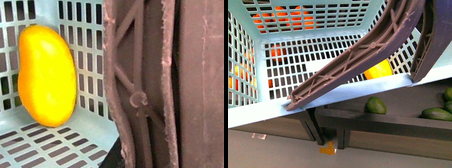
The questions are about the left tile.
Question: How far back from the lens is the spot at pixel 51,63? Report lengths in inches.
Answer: 12.9in

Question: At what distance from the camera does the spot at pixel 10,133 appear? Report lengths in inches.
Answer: 13.5in

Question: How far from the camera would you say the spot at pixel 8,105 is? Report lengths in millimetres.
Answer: 352mm

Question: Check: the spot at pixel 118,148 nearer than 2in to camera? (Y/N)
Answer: N

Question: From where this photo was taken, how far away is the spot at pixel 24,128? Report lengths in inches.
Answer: 13.8in

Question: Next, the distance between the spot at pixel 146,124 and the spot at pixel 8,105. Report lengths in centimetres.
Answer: 30.5cm

